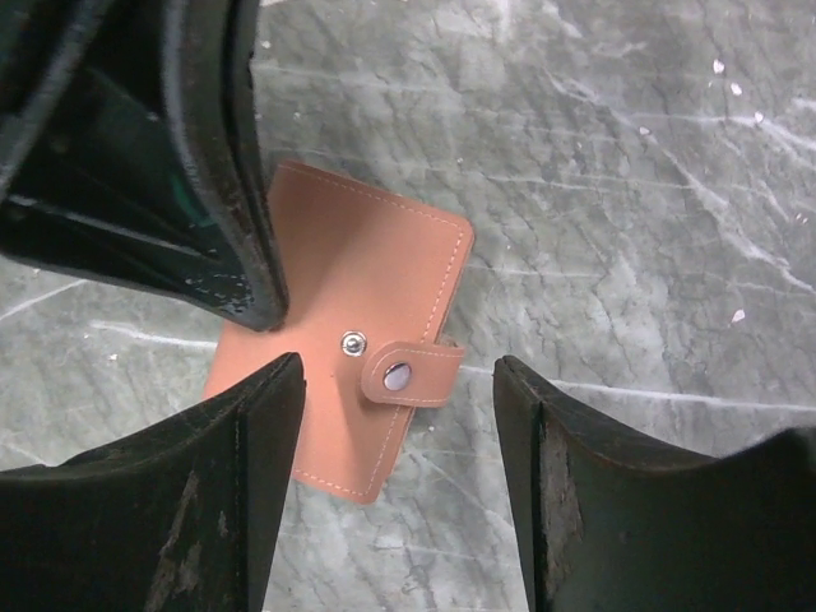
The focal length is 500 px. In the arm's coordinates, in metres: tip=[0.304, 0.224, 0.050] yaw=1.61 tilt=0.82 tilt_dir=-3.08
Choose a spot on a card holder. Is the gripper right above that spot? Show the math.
Card holder: pixel (372, 258)
Going straight down, the gripper lands at: (408, 353)
Offset right in the picture ≈ -0.013 m
Offset up in the picture ≈ 0.031 m
Picture right, in the arm's axes = (cos(yaw), sin(yaw)) = (cos(1.61), sin(1.61)) = (-0.039, 0.999)
Picture up, in the arm's axes = (-sin(yaw), cos(yaw)) = (-0.999, -0.039)
Move = offset right × picture right + offset up × picture up = -0.013 × (-0.039, 0.999) + 0.031 × (-0.999, -0.039) = (-0.030, -0.014) m
Target = tip + move = (0.304, 0.224) + (-0.030, -0.014) = (0.274, 0.210) m
Length of the move = √((-0.030)² + (-0.014)²) = 0.033 m
Lined up (within 0.02 m)? 0.033 ≥ 0.02, so no
